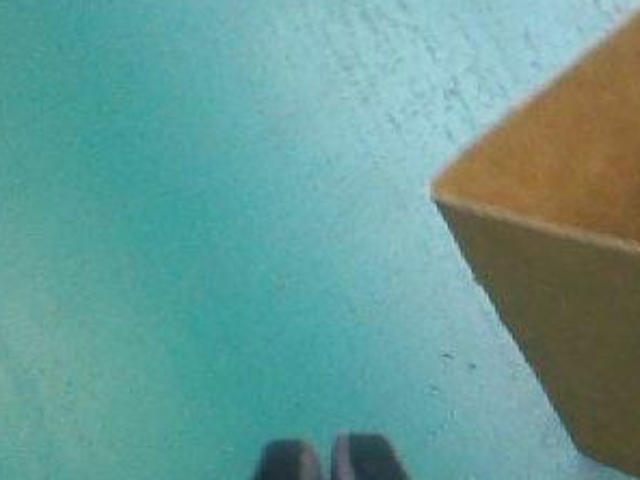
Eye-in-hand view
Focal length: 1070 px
Q1. If I drew a straight line from the surface at (238, 85) to the surface at (35, 78), how long would it be?
a. 11.2 cm b. 7.3 cm
A1. a. 11.2 cm

Q2. If I drew a straight line from the surface at (165, 139) to the surface at (251, 156), how long would it be?
a. 2.2 cm b. 4.6 cm
A2. b. 4.6 cm

Q3. If I drew a straight line from the surface at (219, 87) to the surface at (102, 197), how long would it be?
a. 4.7 cm b. 11.9 cm c. 7.5 cm d. 2.9 cm
A3. c. 7.5 cm

Q4. Estimate how far from the lens the surface at (219, 87) is.
a. 32.8 cm b. 49.7 cm
A4. b. 49.7 cm

Q5. What's the camera depth reading for the surface at (468, 20)?
a. 67.7 cm b. 46.7 cm
A5. b. 46.7 cm

Q6. camera to the surface at (238, 85) distance pls
a. 77.5 cm b. 49.4 cm c. 121.5 cm d. 31.5 cm
A6. b. 49.4 cm

